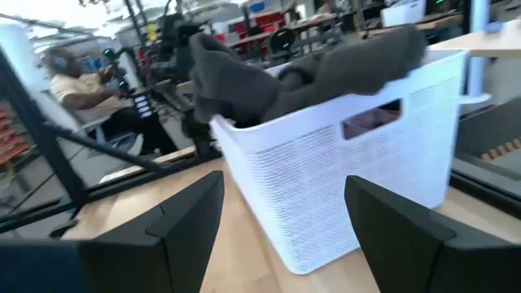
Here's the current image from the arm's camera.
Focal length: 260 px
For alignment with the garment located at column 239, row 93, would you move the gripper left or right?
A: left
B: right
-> A
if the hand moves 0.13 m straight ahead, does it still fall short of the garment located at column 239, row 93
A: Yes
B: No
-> A
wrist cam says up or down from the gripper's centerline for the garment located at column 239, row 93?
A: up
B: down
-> A
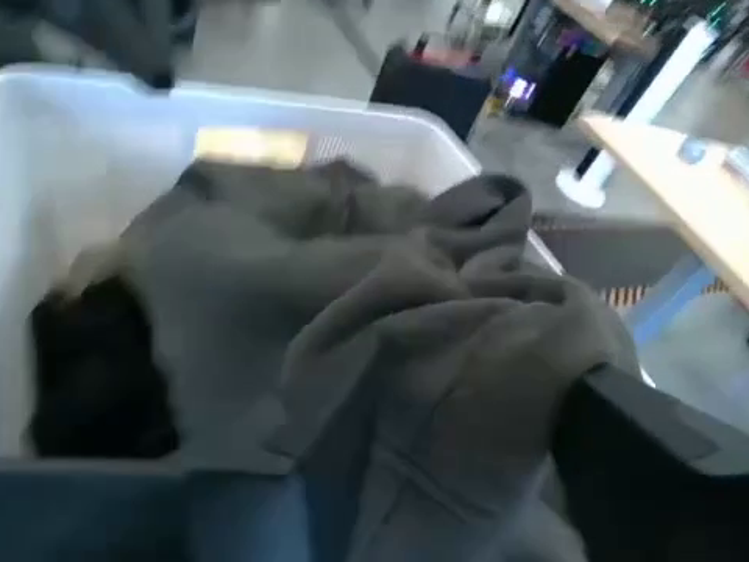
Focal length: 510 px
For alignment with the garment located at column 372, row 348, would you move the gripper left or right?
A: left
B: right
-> A
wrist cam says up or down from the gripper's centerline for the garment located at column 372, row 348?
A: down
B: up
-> B
